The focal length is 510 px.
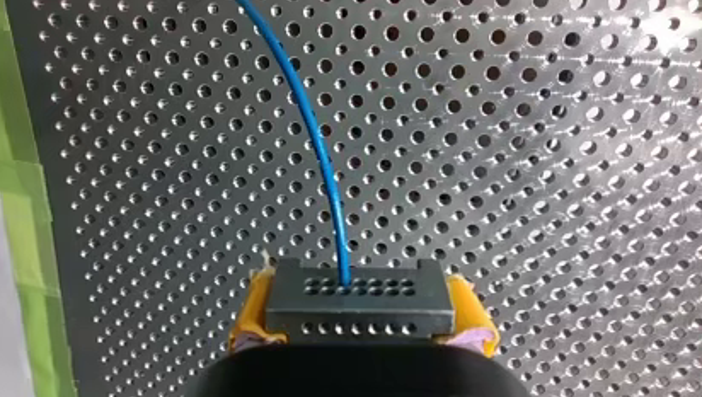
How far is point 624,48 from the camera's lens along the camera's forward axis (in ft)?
0.940

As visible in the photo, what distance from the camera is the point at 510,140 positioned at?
314mm

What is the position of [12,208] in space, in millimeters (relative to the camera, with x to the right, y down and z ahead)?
(-261, 8, 399)

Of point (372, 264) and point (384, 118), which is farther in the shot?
point (372, 264)

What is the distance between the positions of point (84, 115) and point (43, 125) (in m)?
0.035

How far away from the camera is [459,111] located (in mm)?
314

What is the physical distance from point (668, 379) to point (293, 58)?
1.092 feet

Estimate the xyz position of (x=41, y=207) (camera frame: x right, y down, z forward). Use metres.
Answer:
(-0.235, 0.007, 0.393)

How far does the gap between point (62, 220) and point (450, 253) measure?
0.293 m

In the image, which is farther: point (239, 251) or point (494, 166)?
point (239, 251)

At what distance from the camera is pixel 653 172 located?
306 mm

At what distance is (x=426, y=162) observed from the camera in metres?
0.328

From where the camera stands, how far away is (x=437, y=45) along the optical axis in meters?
0.303

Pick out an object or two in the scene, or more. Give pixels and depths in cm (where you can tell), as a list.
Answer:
- connector (360,299)
- blue cable (322,157)
- perforated table (542,167): 31.6 cm

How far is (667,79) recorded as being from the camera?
0.287 meters

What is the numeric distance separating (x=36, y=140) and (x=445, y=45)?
0.965 ft

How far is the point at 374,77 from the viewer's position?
316 mm

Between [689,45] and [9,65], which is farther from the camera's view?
[9,65]
